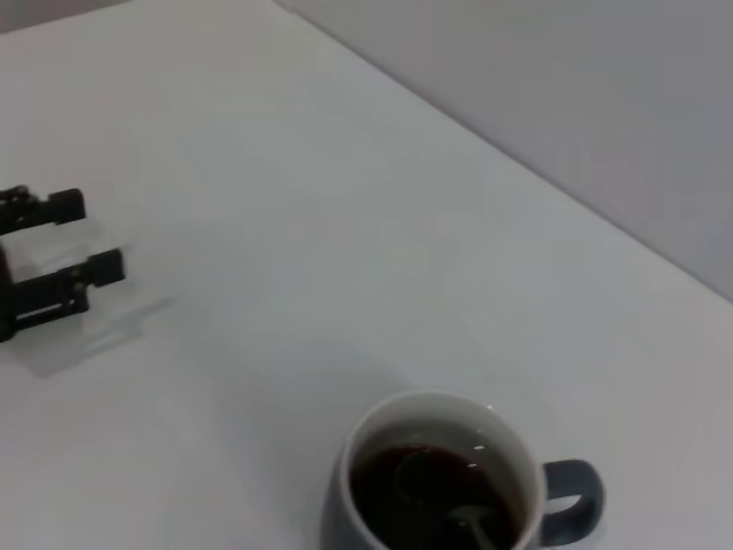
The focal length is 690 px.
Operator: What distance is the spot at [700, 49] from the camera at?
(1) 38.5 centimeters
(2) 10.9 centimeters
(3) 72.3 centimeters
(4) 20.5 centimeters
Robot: 1
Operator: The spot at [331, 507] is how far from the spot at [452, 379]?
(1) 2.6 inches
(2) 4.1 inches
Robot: 2
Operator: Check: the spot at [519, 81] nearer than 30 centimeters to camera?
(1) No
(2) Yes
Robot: 1
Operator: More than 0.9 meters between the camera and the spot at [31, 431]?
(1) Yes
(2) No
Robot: 2
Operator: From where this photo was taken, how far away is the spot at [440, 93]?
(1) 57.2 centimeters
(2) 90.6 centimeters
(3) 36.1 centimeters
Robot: 1
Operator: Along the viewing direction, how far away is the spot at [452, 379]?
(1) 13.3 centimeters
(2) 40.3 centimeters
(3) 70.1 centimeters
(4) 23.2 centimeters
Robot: 2
